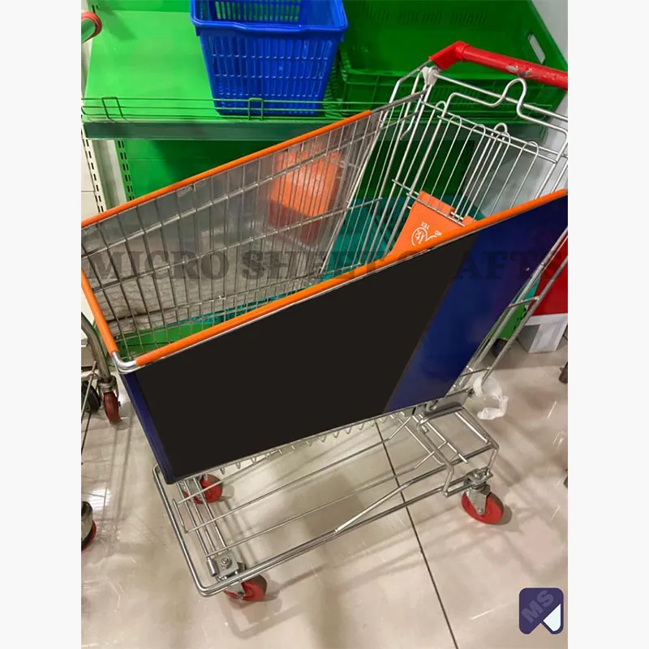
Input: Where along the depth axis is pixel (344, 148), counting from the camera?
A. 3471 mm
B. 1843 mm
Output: B. 1843 mm
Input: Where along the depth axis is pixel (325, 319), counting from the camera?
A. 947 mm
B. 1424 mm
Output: B. 1424 mm
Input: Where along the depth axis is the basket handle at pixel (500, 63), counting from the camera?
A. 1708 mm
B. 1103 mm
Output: A. 1708 mm
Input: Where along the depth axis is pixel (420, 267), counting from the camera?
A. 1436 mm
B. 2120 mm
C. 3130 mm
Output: A. 1436 mm
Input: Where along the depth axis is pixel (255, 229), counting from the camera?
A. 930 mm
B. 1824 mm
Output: B. 1824 mm
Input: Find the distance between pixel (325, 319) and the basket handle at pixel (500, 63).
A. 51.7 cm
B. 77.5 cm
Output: B. 77.5 cm
